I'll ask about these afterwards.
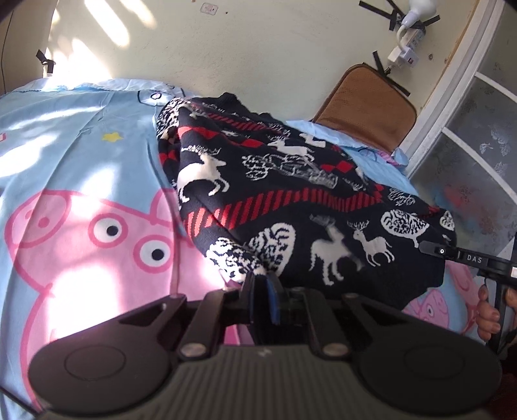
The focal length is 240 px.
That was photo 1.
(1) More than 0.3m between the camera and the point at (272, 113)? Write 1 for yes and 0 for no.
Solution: 1
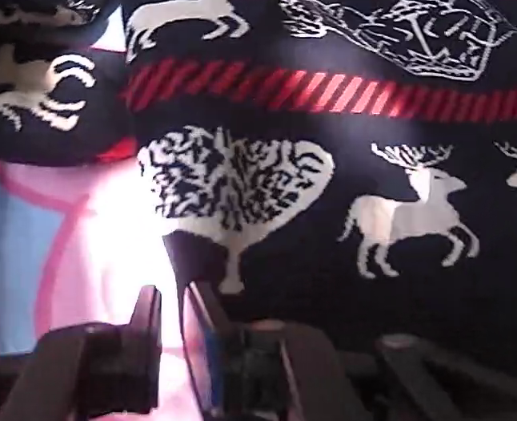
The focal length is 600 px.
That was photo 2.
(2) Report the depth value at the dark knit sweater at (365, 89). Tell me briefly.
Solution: About 0.270m from the camera.
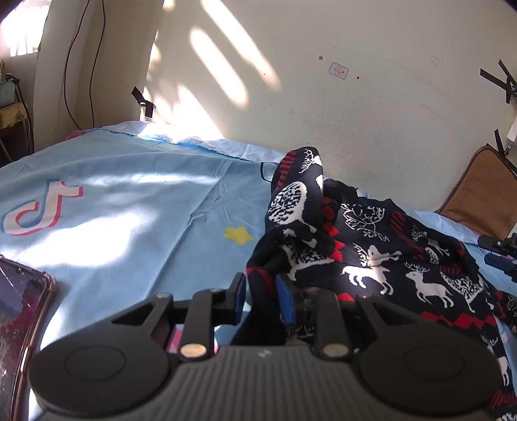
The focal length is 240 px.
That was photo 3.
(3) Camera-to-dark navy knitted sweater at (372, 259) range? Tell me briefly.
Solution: Somewhere near 0.245m.
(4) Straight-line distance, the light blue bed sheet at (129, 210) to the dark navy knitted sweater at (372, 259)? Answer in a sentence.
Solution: I get 0.258m.
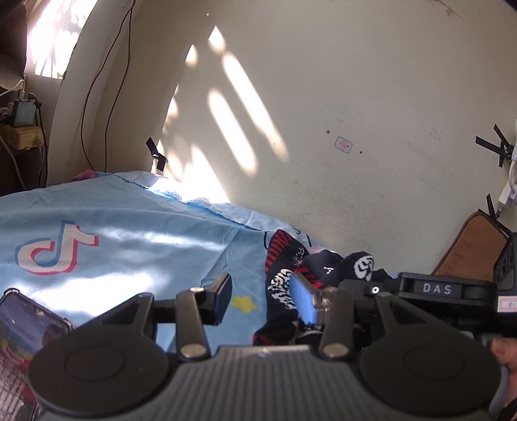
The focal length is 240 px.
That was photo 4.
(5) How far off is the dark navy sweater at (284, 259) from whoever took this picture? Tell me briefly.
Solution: About 0.315m.
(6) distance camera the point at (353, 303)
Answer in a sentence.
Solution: The depth is 0.090m.
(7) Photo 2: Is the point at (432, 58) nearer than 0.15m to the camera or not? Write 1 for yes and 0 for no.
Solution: 0
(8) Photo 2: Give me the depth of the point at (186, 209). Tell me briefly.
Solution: Close to 0.206m.
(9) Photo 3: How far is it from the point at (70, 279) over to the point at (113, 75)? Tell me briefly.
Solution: About 0.491m.
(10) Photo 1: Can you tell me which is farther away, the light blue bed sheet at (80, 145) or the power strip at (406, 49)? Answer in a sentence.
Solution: The power strip, it's more distant.
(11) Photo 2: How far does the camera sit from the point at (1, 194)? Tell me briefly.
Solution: Roughly 0.221m from the viewpoint.
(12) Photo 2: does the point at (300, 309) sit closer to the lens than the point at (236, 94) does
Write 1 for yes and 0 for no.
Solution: 1
